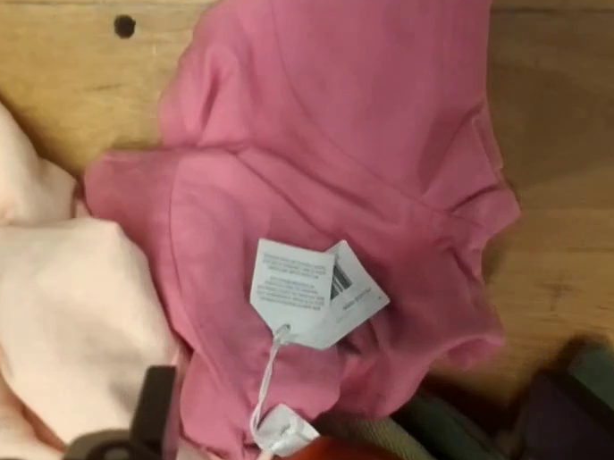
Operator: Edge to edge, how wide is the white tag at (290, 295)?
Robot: Approx. 1.3 in.
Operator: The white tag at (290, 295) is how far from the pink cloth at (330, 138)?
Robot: Approx. 2.6 in.
